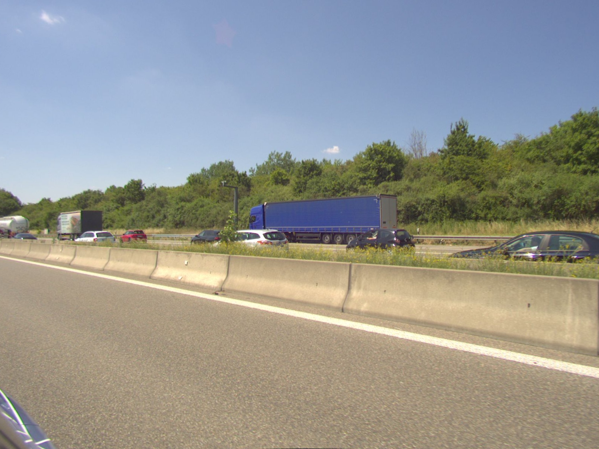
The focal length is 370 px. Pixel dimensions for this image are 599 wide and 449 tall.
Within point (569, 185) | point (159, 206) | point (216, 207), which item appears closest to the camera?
point (569, 185)

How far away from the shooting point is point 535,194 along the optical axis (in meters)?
32.6

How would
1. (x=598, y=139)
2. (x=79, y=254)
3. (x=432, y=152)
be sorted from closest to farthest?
(x=79, y=254), (x=598, y=139), (x=432, y=152)

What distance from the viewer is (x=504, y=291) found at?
486cm

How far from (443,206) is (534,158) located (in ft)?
35.4

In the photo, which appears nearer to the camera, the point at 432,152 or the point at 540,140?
the point at 540,140

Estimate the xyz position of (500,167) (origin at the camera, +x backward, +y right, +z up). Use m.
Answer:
(-38.29, 20.90, 5.77)

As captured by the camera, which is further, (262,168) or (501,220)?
(262,168)

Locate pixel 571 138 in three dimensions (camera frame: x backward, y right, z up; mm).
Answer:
(-33625, 24988, 7664)

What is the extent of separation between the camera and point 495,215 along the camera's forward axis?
110ft

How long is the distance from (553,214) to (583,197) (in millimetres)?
2491

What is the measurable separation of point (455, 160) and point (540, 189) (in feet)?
39.3

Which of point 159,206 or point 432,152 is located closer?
point 432,152

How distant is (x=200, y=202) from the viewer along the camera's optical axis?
6692cm

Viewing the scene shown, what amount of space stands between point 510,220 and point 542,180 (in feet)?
14.9

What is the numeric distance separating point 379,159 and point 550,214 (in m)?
20.5

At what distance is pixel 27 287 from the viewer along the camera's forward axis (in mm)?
10006

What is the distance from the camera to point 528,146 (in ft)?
127

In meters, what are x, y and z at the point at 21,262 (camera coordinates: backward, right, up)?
(-18.10, -13.19, -1.77)

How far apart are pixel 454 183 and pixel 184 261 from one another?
34.4m

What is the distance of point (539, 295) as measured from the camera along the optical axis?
15.0 feet

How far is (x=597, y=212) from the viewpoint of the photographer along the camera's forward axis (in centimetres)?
2988

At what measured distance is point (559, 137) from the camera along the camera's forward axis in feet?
119
